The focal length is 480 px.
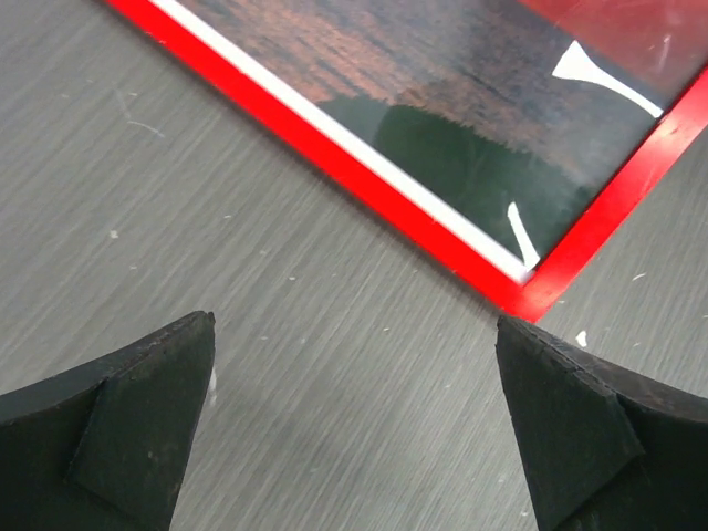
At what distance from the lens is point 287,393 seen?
0.966 ft

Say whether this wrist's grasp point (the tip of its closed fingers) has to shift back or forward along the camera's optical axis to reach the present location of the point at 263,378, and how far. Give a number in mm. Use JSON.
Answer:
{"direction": "forward", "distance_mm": 147}

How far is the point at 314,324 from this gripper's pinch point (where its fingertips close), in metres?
0.162

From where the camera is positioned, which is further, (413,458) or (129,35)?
(129,35)

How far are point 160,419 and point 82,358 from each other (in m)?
0.222

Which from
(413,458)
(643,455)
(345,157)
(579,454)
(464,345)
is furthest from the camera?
(345,157)

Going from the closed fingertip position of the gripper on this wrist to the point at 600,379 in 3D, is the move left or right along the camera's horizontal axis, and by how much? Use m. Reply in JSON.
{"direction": "right", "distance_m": 0.047}

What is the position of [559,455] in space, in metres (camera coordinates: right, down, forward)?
(0.045, 0.042, 0.104)

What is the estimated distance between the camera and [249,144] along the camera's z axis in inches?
13.67

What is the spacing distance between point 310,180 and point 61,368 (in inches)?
7.81

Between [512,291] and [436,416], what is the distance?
92mm

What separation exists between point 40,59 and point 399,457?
38.5cm

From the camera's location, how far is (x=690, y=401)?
81mm

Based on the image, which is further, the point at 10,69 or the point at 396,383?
the point at 10,69

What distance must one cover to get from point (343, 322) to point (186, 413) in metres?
0.187

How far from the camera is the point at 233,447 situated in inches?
11.15

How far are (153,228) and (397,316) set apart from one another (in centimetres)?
17.4

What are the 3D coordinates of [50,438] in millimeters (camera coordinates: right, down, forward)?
(-46, 26, 72)

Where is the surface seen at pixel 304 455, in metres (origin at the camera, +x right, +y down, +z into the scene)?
(-0.029, 0.113, 0.284)

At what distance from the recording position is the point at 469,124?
0.337 m

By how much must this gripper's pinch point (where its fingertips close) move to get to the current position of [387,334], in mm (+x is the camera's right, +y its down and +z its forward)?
(22, 26, 160)

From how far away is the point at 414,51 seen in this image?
0.358 metres

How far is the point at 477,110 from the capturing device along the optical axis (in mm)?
339

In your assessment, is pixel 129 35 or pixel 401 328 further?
pixel 129 35

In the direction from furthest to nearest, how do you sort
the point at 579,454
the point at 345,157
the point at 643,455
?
the point at 345,157
the point at 579,454
the point at 643,455

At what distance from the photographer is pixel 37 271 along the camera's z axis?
0.311 m

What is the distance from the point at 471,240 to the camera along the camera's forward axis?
315 mm
